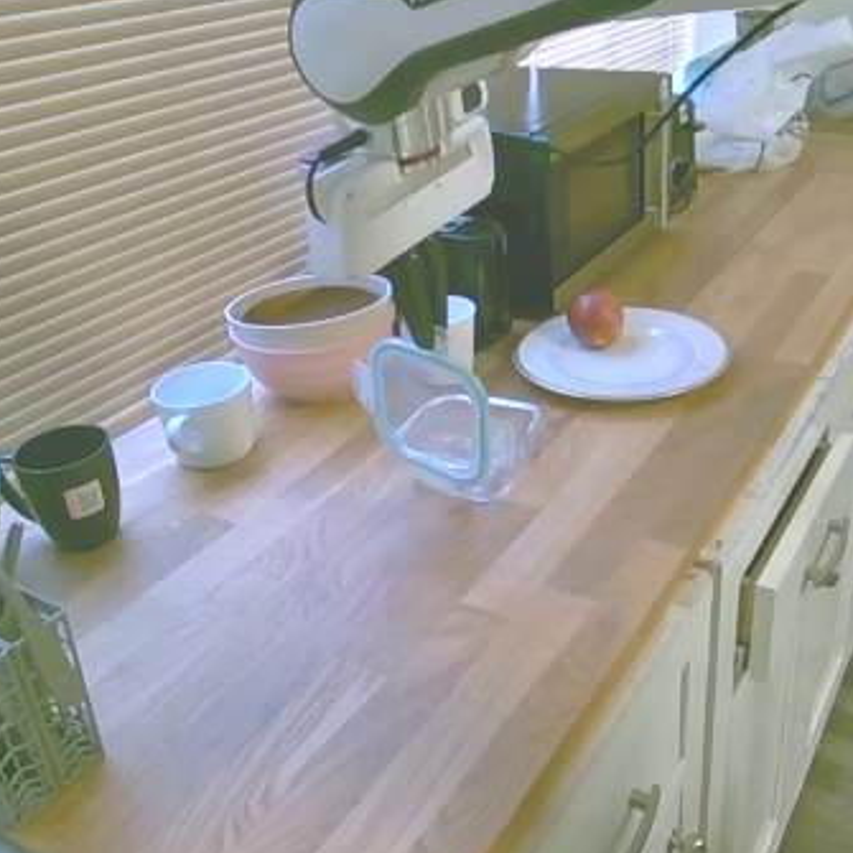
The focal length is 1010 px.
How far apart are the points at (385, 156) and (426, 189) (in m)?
0.054
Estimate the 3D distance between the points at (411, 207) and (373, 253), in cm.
5.4
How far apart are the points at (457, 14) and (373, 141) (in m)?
0.205
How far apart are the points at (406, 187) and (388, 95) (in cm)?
18.0
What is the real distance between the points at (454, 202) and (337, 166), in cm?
12.8
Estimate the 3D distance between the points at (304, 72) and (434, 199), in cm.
20.4
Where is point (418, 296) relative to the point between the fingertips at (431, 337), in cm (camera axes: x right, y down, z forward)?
-0.8, -3.1, -4.0
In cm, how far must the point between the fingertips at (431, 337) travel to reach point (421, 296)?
5.1
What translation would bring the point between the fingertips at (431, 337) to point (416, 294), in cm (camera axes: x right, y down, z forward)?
-1.0, -3.3, -4.0
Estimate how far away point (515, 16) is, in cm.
51.1
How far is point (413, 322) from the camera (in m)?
0.834
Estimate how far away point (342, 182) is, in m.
0.698
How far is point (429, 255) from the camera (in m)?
0.806
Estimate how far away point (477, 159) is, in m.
0.824
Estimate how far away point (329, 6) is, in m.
0.564
